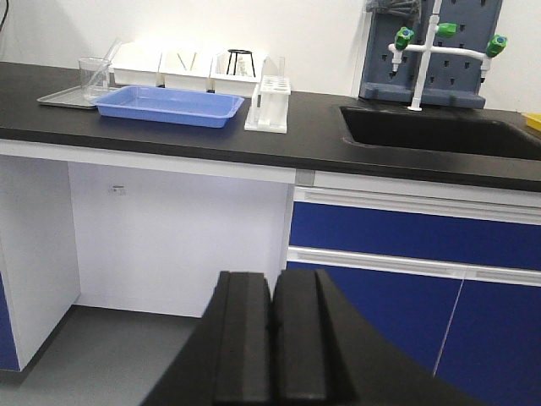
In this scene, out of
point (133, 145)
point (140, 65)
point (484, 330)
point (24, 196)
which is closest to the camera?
point (133, 145)

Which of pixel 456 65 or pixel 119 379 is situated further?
pixel 456 65

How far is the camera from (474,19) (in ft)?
4.438

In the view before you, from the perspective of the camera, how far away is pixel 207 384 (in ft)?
0.234

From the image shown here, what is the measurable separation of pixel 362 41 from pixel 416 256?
832 millimetres

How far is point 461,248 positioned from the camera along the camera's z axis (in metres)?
0.893

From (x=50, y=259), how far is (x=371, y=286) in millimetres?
909

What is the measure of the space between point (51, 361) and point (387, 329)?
0.976 metres

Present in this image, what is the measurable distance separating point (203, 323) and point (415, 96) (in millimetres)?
1377

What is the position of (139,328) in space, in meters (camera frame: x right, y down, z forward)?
(-0.427, 0.462, 1.401)

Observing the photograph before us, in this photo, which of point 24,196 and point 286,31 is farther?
point 286,31

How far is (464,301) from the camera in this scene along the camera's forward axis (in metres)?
0.939

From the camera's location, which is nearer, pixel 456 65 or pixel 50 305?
pixel 50 305

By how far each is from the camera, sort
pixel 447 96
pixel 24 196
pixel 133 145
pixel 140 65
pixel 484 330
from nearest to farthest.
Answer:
pixel 133 145 → pixel 484 330 → pixel 24 196 → pixel 447 96 → pixel 140 65

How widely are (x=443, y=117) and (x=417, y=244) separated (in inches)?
22.60

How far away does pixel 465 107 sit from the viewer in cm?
140.8

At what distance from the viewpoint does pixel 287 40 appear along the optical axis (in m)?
1.444

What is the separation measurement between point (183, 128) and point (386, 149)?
0.451 m

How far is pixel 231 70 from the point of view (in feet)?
4.511

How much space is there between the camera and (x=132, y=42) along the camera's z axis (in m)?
1.441

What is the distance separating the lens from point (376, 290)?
943mm

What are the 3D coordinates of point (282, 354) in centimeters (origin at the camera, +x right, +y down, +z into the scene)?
(0.3, 3.3, 8.4)

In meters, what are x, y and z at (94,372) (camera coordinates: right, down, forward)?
(-0.505, 0.532, 1.226)
